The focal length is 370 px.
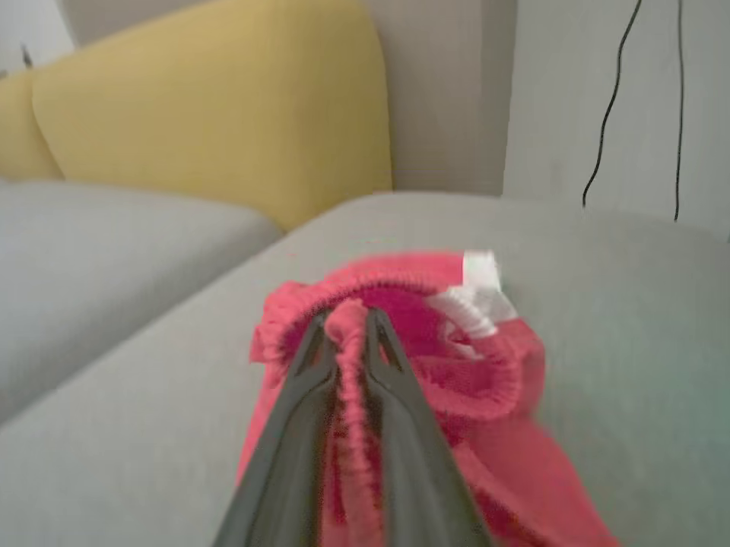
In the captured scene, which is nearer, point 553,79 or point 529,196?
point 553,79

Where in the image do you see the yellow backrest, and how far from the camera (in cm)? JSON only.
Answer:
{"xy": [203, 99], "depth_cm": 68.6}

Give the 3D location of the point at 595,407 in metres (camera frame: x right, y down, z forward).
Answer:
(0.132, 0.077, 0.212)

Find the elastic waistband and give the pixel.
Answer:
(501,373)

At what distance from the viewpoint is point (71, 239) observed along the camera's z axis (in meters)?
0.567

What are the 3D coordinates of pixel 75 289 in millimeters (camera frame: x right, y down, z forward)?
(-367, 19, 446)

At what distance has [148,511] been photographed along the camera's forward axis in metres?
0.169

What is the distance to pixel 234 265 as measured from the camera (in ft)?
1.862

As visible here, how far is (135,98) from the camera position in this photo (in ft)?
2.632

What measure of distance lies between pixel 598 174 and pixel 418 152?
0.449 metres

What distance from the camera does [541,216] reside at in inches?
18.08

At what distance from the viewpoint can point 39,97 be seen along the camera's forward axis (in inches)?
42.71

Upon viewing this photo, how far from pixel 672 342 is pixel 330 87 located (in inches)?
23.55

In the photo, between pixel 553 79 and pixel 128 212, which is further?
pixel 553 79

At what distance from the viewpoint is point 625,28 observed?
776 mm

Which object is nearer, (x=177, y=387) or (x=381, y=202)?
(x=177, y=387)

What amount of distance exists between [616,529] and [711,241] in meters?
0.380

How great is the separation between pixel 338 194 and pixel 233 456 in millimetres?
587

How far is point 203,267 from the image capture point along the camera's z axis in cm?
53.2
